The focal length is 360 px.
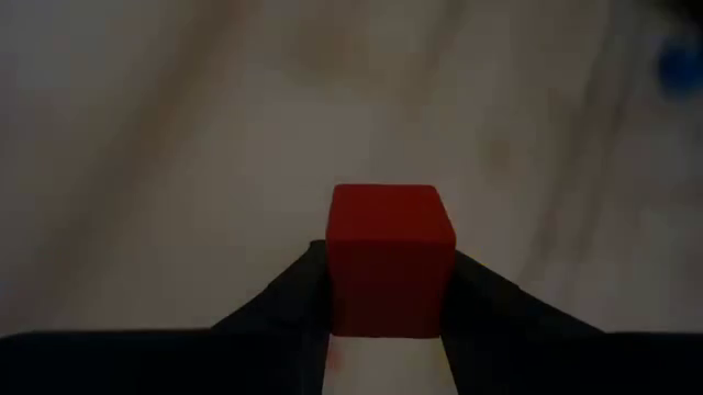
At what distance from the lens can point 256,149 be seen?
20.4 centimetres

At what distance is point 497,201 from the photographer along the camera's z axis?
0.812ft

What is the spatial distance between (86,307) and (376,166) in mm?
171

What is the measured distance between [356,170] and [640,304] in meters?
0.251

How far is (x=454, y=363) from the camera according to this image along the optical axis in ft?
0.285

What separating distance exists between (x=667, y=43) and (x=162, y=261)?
17.59 inches

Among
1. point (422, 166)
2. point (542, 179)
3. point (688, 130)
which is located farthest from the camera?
point (688, 130)

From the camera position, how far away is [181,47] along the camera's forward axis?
199 millimetres

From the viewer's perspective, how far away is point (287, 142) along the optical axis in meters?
0.210

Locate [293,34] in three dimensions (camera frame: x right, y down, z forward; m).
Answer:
(-0.037, -0.103, 0.219)

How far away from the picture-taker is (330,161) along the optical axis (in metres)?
0.216

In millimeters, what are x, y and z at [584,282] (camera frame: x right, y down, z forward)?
(172, 61, 262)

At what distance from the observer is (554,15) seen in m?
0.285

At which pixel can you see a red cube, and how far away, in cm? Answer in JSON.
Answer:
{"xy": [391, 259], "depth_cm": 8.3}

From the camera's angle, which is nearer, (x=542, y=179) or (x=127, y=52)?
(x=127, y=52)

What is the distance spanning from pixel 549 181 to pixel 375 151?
0.139 m

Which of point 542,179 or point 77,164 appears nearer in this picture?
point 77,164

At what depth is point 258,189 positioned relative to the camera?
0.662 ft
